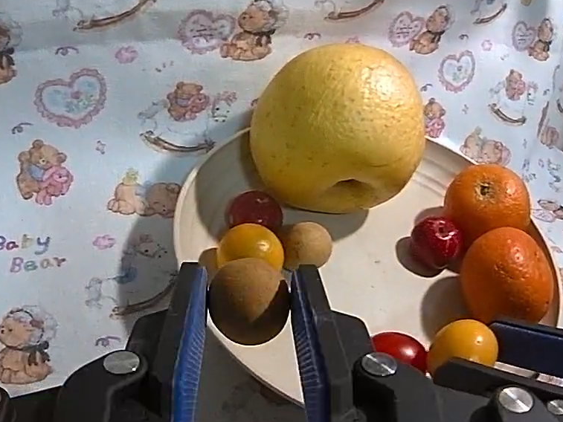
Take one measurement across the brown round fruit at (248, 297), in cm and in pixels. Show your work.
True span ≈ 2.4 cm
Edge pixels: (248, 258), (248, 345)
Span in pixels = 345 − 258 = 87 px
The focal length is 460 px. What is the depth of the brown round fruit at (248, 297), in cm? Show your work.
Distance from the camera = focal length × true span / span in pixels = 460 × 2.4 / 87 = 12.7 cm
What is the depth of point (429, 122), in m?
0.325
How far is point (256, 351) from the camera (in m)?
0.163
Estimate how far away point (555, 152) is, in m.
0.392
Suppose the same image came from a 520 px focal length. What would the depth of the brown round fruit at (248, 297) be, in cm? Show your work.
Distance from the camera = focal length × true span / span in pixels = 520 × 2.4 / 87 = 14.3 cm
